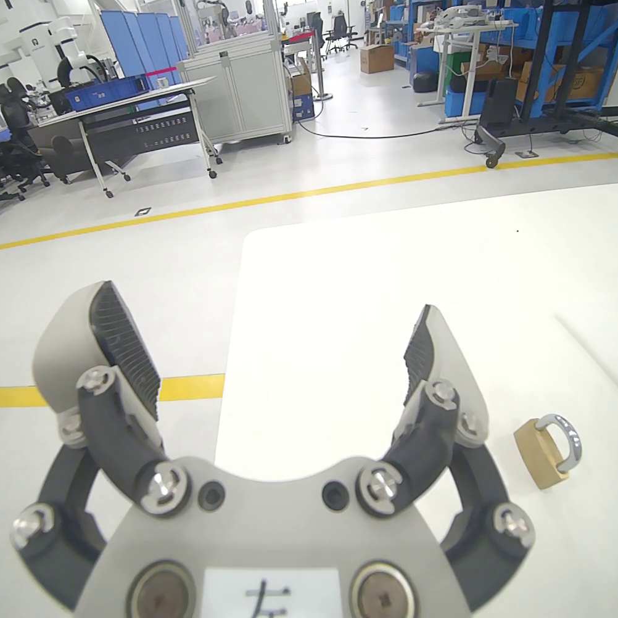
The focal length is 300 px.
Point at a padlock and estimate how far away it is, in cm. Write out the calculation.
Position in the image: (543, 455)
Edge pixels: (536, 419), (565, 478)
Size in pixels = sqrt((565 - 536)**2 + (478 - 419)**2) = 66 px
True size ~ 4.3 cm
Depth = focal length * true size / size in pixels = 300 * 4.3 / 66 = 19.5 cm
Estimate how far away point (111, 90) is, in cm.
237.3
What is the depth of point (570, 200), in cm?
44.4
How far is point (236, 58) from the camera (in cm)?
257.8
